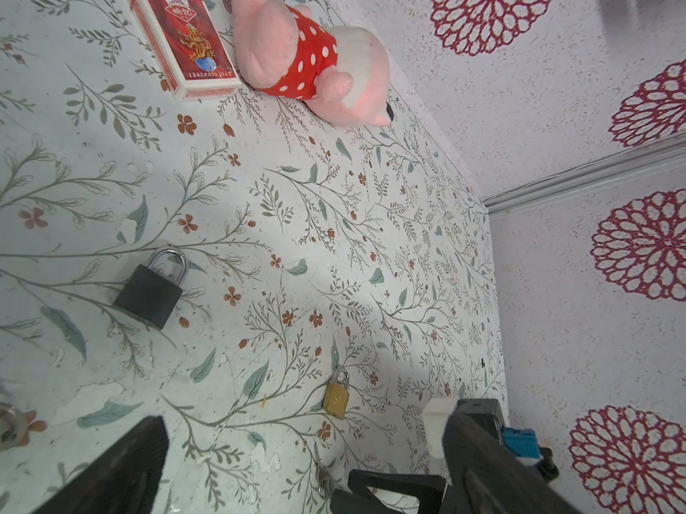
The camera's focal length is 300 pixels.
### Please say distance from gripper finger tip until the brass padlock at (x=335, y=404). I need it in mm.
About 198 mm.

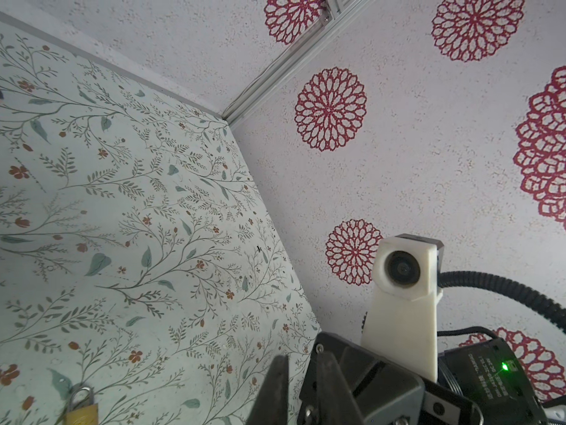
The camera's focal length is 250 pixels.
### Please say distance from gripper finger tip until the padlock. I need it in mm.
About 276 mm.

